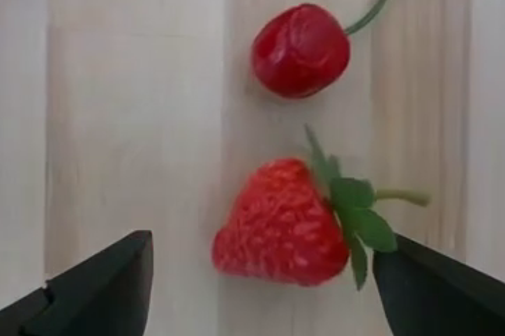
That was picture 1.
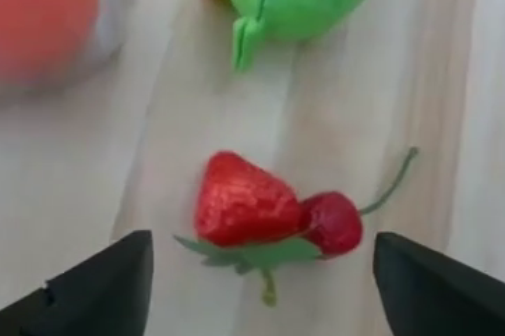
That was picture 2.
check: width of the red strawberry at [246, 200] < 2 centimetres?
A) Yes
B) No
B

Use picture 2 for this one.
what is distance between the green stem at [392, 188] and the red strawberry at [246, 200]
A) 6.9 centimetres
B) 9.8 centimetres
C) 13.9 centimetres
A

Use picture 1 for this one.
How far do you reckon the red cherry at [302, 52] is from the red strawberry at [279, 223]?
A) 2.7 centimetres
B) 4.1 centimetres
B

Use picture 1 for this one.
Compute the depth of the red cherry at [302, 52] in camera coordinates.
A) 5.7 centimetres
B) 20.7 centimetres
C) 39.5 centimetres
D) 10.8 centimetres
D

